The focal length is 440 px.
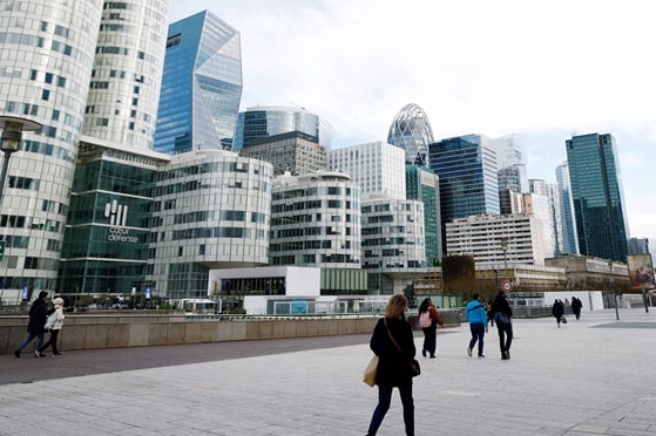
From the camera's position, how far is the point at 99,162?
78036 millimetres

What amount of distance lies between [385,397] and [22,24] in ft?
292

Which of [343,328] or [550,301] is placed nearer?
[343,328]

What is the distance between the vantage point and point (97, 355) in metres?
15.1

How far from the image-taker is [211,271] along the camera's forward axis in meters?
78.8

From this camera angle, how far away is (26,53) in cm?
6928

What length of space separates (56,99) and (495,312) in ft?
262

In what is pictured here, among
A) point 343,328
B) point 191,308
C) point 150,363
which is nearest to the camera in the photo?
point 150,363

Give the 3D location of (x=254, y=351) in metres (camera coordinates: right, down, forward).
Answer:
(-3.00, 5.39, 17.56)

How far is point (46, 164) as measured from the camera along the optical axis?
231 ft

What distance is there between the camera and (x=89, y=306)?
64966 mm

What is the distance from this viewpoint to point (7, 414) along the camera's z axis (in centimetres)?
670

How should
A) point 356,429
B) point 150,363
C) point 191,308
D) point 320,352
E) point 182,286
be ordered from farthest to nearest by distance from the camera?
point 182,286
point 191,308
point 320,352
point 150,363
point 356,429

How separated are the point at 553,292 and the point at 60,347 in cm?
6788

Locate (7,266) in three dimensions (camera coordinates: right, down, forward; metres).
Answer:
(-48.64, 7.41, 64.62)

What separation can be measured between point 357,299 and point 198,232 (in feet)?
157

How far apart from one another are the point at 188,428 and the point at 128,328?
1414cm

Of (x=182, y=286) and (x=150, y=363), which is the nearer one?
(x=150, y=363)

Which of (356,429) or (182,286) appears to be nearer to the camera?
(356,429)

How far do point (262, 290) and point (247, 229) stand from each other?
1266 centimetres

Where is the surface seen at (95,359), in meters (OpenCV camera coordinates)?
(-7.66, 4.66, 14.10)

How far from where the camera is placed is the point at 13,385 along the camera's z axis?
30.5 ft

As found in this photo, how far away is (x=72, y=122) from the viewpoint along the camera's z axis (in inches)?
2937
